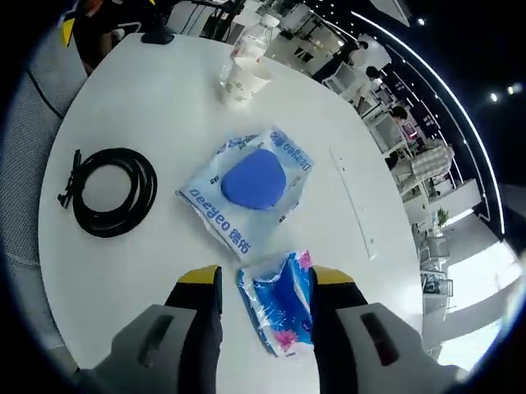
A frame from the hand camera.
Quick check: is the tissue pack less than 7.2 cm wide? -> No.
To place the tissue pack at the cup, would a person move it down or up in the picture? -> up
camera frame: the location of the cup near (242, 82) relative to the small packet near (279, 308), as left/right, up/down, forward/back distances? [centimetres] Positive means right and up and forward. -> [-5.3, 31.4, 6.4]
